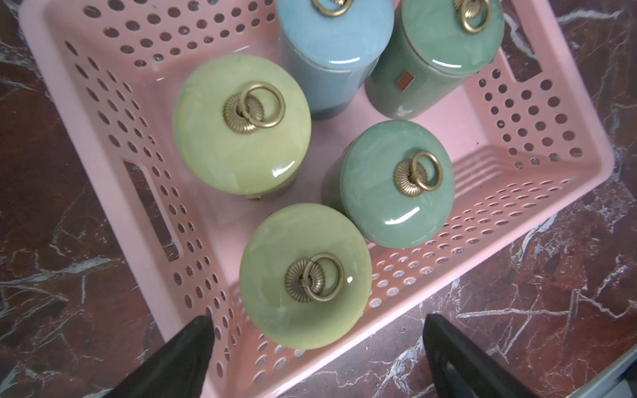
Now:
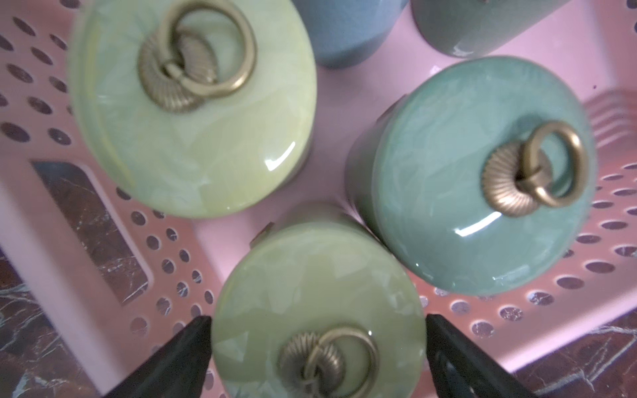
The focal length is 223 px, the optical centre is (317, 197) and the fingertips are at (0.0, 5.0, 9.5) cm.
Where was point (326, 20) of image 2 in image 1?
[313, 93]
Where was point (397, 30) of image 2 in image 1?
[357, 101]
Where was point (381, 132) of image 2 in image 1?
[344, 156]
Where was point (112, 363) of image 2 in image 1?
[166, 293]
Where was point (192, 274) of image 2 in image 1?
[203, 258]
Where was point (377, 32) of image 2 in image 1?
[343, 101]
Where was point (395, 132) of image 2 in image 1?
[351, 153]
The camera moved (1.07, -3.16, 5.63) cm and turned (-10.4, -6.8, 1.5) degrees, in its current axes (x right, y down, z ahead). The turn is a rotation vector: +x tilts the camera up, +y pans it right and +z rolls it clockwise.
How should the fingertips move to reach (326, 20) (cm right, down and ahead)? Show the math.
Match in image 1: (313, 93)
Lens distortion: small
With the camera's turn undone = (313, 93) rotated by (10.4, 6.8, -1.5) degrees = (337, 38)
Shift in y = 38 − 20 = 18 px
Pixels from centre = 38 − 197 = -159 px
Depth = (focal length × move down − pixels from centre × move ahead) ÷ shift = (223 × (-3.16) − (-159) × 5.63) ÷ 18 = (-704.68 − (-895.17)) ÷ 18 = 190.49 ÷ 18 = 10.6 cm
Right of the camera ≈ 0.4 cm
Down from the camera ≈ -7.9 cm
Offset = (right, down, depth) − fingertips = (0.4, -7.9, 10.6) − (0.0, 5.0, 9.5) = (0.4, -12.9, 1.1) cm
Between the fingers? no
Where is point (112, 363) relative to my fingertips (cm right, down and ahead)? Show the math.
Match in image 1: (166, 293)
Lens distortion: small
With the camera's turn undone = (166, 293) rotated by (10.4, 6.8, -1.5) degrees = (211, 247)
Shift in y = 247 − 363 = -116 px
Pixels from centre = 247 − 197 = 50 px
Depth = (focal length × move down − pixels from centre × move ahead) ÷ shift = (223 × (-3.16) − 50 × 5.63) ÷ (-116) = (-704.68 − 281.5) ÷ (-116) = -986.18 ÷ (-116) = 8.5 cm
Right of the camera ≈ -7.9 cm
Down from the camera ≈ 5.9 cm
Offset = (right, down, depth) − fingertips = (-7.9, 5.9, 8.5) − (0.0, 5.0, 9.5) = (-7.9, 0.9, -1.0) cm
Between the fingers? no
